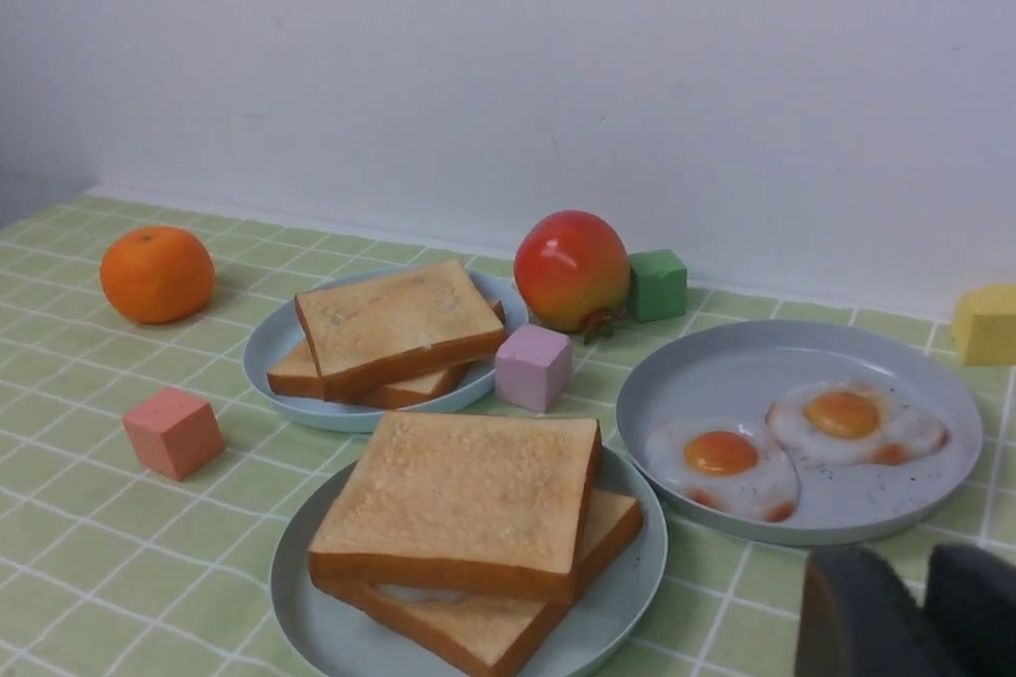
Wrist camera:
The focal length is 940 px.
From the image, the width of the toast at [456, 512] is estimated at 12 cm.
